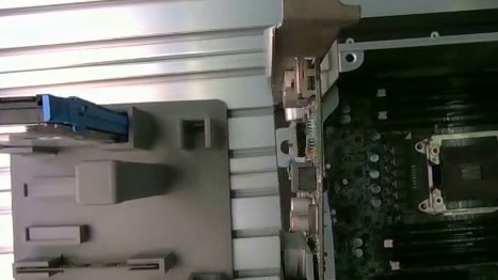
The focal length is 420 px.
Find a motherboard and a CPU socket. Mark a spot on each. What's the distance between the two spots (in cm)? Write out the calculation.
Motherboard: pixel (474, 188), depth ≈ 39.0 cm
CPU socket: pixel (470, 165), depth ≈ 39.0 cm
Difference across the image ≈ 2.2 cm
Depth difference = 39.0 - 39.0 = 0.0 cm
Straight-line distance = √(difference across the image² + depth difference²) = √(2.2² + 0.0²) = 2.2 cm
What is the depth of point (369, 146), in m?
0.39
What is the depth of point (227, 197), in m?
0.41
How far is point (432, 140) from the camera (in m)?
0.39
